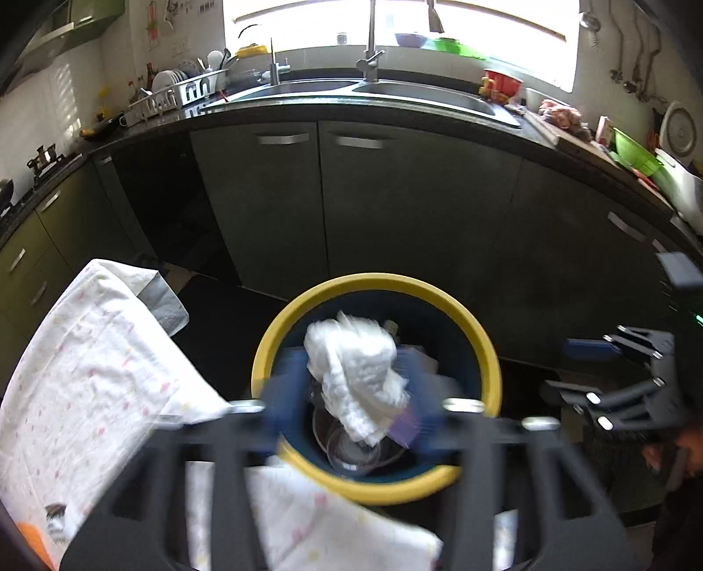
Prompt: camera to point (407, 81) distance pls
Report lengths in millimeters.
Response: roughly 731 mm

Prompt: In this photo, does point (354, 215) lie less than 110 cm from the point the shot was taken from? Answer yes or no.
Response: yes

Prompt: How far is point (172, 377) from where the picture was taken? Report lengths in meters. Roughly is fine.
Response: roughly 0.17 m

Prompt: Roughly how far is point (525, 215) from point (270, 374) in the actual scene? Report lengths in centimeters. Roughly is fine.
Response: roughly 53 cm

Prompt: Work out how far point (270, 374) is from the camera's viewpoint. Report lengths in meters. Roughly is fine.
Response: roughly 0.24 m

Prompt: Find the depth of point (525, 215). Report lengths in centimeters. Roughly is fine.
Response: roughly 45 cm

